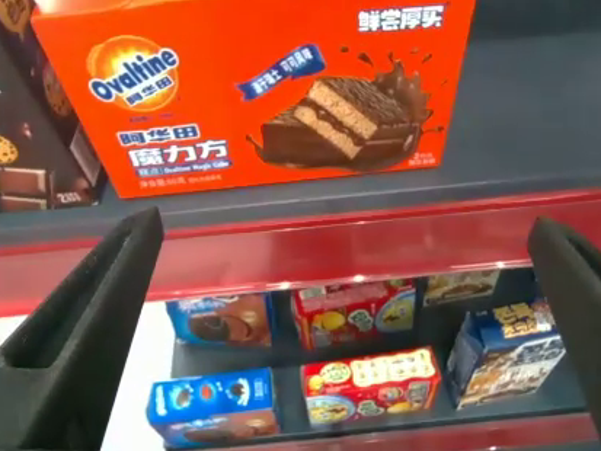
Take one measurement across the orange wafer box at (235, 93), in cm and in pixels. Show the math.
Physical size: about 16.5 cm
Endpoints: (67, 93), (454, 93)
Size in pixels = 454 - 67 = 387 px
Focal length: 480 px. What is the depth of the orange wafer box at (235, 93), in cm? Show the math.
Distance from the camera = focal length * physical size / size in pixels = 480 * 16.5 / 387 = 20.5 cm
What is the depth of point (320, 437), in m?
0.562
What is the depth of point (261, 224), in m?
0.237
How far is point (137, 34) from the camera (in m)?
0.181
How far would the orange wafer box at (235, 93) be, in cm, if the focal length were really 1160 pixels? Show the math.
Distance from the camera = focal length * physical size / size in pixels = 1160 * 16.5 / 387 = 49.5 cm
